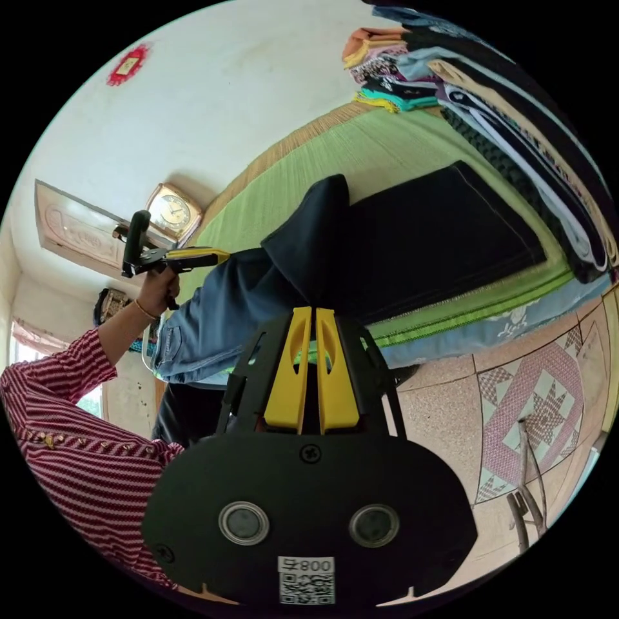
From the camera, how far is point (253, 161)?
0.937 metres

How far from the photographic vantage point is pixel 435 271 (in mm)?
249

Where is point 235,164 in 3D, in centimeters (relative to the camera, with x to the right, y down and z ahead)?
(-53.5, -104.9, 93.0)

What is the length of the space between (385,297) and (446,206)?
0.225 meters

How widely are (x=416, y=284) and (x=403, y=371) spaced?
0.686 m

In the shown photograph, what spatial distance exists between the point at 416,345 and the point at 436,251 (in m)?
0.163

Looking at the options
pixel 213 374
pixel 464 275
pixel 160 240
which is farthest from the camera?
pixel 160 240

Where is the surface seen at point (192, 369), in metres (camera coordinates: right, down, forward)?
(-0.455, 0.204, 0.582)

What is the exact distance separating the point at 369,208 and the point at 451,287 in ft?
0.818

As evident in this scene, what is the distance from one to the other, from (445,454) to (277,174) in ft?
5.368

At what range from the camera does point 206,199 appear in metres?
1.133

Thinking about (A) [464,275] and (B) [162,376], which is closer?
(A) [464,275]

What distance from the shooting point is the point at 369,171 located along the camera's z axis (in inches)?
15.51

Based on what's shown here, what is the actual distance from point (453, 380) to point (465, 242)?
80.9 centimetres

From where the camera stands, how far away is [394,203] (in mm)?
320

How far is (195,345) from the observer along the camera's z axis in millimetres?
628

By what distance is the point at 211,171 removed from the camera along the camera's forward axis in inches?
36.48

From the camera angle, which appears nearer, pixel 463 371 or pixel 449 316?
pixel 449 316

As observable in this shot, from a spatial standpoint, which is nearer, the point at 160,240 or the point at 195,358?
the point at 195,358

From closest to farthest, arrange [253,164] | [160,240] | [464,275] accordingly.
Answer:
[464,275]
[253,164]
[160,240]

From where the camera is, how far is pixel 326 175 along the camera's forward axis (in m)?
0.489

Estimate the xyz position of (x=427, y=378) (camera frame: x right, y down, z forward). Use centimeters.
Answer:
(59.5, 32.6, 79.6)

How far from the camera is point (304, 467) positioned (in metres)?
0.042
